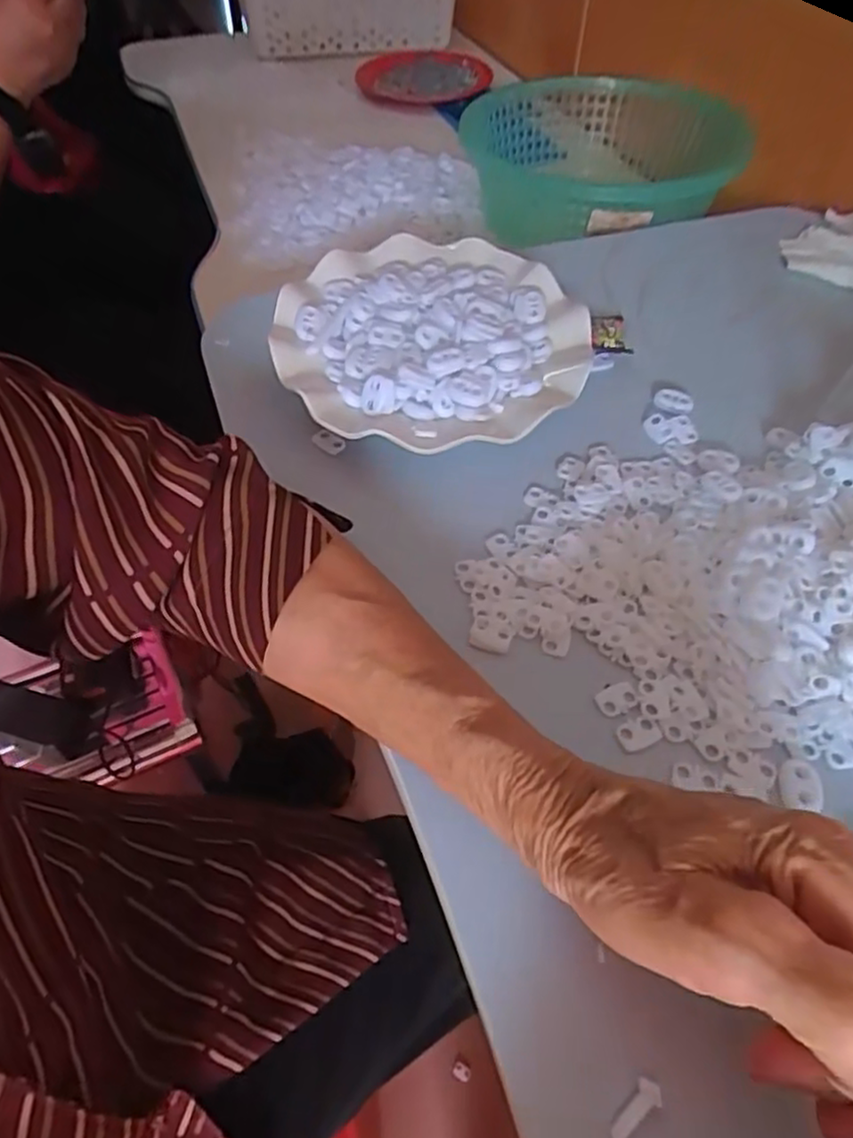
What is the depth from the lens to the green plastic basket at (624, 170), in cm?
58.1
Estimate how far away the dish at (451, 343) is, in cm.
39.8
